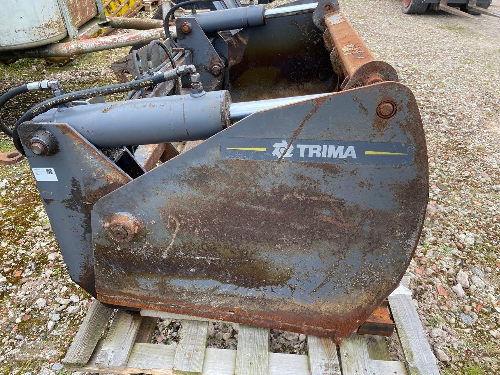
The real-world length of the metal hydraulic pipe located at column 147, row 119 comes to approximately 44.3 cm.
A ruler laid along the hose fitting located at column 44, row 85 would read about 8.2 cm.
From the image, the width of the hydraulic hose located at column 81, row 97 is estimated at 1.9 cm.
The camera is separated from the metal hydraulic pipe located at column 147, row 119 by 101.5 cm.
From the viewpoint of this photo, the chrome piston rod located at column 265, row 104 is 101.3 cm away.
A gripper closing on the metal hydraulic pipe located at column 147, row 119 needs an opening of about 10.0 cm.
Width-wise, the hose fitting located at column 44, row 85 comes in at 2.3 cm.
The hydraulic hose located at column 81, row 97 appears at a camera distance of 105.8 cm.
